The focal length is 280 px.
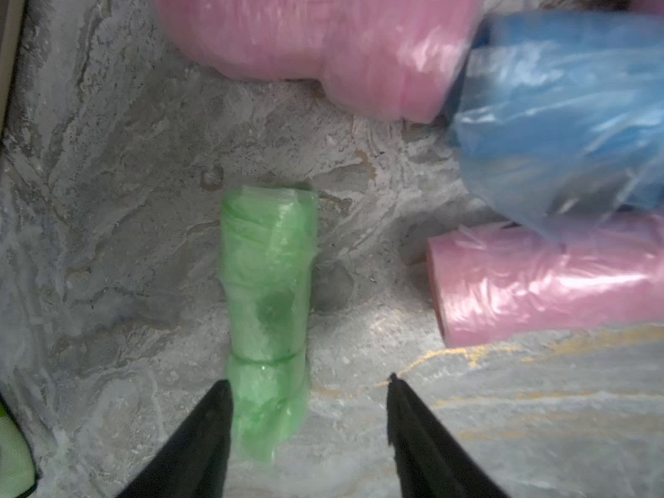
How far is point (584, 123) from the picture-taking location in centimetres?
8.2

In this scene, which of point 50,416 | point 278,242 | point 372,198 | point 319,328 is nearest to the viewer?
point 278,242

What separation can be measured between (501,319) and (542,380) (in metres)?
0.060

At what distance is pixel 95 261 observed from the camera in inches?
6.41

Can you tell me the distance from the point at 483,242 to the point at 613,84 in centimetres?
5.0

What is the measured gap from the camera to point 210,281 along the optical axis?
15.3cm

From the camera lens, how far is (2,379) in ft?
0.678

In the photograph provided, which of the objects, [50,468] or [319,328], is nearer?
[319,328]

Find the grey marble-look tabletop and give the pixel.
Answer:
(110, 216)

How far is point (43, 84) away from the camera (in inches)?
5.45

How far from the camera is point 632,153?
0.080m

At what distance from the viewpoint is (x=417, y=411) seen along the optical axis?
8.4cm

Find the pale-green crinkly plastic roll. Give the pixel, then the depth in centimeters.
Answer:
[268,312], 11.4 centimeters

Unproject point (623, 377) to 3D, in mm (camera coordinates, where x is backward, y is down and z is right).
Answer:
(-131, 50, 121)

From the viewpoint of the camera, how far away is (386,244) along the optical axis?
132 millimetres

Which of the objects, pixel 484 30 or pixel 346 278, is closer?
pixel 484 30

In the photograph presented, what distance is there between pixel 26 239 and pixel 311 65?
8.26 inches

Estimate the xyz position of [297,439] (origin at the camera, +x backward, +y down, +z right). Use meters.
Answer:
(-0.172, 0.105, -0.022)
